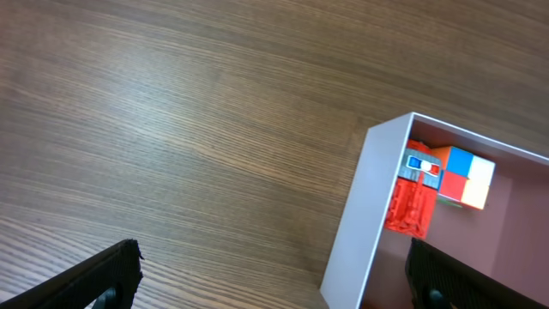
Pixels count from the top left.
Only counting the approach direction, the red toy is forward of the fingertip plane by 141 mm.
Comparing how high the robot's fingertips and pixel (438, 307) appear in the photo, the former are higher.
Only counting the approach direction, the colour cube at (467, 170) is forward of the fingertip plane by 166 mm.
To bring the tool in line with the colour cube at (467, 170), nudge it right.
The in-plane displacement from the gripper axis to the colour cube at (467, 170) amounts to 189 mm to the right and 60 mm down.
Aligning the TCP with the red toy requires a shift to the right.
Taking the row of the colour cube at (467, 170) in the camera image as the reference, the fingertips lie below it.
